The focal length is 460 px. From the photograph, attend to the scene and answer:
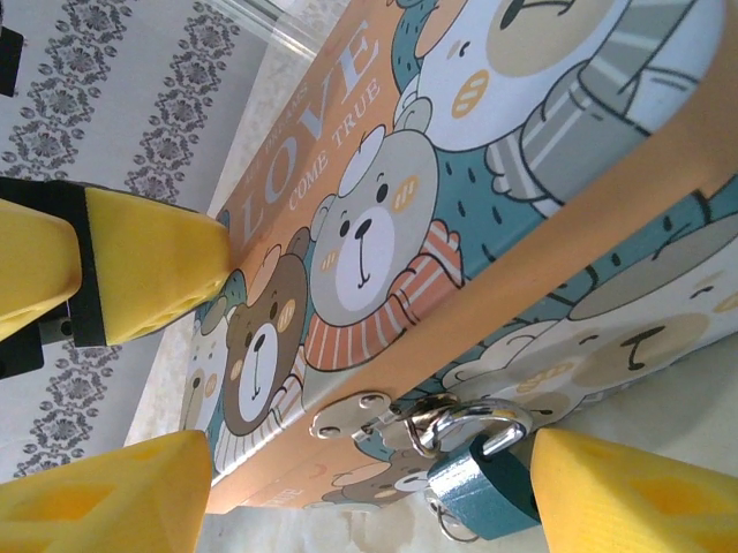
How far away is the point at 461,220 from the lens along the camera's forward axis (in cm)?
7.2

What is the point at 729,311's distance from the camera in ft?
0.29

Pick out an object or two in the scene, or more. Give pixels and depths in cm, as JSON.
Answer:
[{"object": "silvery hasp", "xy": [367, 425], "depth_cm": 10.2}, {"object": "padlock", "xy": [484, 494], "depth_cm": 11.1}, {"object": "flat box", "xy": [347, 151], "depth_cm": 11.4}]

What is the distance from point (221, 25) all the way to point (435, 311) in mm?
748

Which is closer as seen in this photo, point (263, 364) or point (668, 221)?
point (668, 221)

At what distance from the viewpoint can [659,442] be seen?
0.339 ft

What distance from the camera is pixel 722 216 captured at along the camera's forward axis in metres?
0.07

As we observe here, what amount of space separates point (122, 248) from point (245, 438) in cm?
8.8

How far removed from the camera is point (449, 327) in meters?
0.08

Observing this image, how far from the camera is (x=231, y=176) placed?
55.9 cm

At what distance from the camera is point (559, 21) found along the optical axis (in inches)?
2.67

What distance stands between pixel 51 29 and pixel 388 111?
0.68 m

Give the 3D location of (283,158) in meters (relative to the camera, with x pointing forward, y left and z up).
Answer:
(0.153, 0.029, 0.042)

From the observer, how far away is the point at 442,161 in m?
0.08

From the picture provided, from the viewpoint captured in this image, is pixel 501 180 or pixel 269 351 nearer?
pixel 501 180

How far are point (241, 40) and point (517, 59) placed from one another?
0.73 m

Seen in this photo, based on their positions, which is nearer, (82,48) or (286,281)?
(286,281)

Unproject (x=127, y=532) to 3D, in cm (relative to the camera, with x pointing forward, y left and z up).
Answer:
(6.3, 3.4, -3.5)
